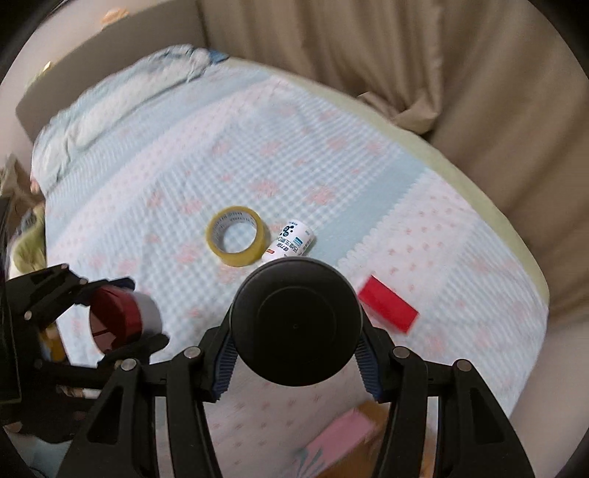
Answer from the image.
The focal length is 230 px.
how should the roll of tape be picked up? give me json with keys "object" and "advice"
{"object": "roll of tape", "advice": "grip it gently across the outer edges, or pinch one side of the ring through the hole, and lift straight up"}
The surface at (393,142) is how far from the camera (mm)? Tell me briefly.
I'd say 484 mm.
Which is closest to the camera between the surface at (328,142) and the point at (296,321)? Tell me briefly.
The point at (296,321) is in front.
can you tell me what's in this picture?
a black gripper is held over a bed with a patterned light blue and pink cover, where a roll of tape, a small white bottle and a small red box are lying, with brownish curtains behind.
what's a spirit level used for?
it's used to check whether a surface is perfectly horizontal or vertical.
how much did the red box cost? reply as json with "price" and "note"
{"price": null, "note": "can't tell what it cost from a photo"}
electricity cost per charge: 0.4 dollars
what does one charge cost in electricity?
0.4 dollars
